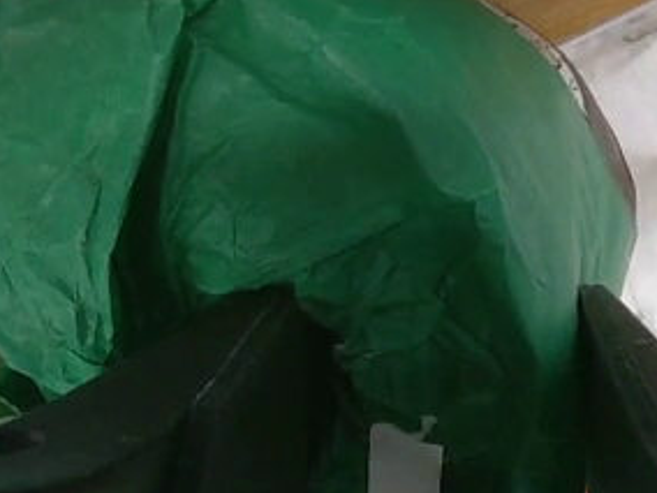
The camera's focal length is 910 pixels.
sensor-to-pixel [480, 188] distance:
107 mm
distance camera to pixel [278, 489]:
90 mm
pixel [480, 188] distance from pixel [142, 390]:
44 mm
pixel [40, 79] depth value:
112 mm
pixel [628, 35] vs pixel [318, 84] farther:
pixel [628, 35]
